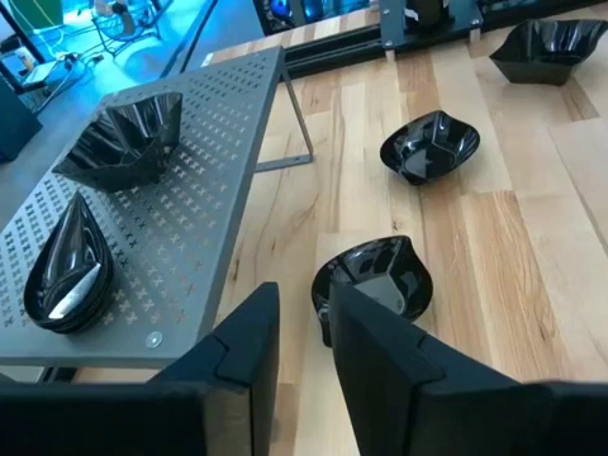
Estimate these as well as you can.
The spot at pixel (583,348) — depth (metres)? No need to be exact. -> 0.28 m
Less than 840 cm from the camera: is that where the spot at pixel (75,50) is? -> yes
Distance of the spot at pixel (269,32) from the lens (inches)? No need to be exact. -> 93 in
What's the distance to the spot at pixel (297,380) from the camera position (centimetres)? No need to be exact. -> 31 cm
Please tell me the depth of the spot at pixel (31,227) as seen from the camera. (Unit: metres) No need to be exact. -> 0.31 m
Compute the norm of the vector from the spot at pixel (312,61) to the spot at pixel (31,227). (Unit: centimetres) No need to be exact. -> 46 cm
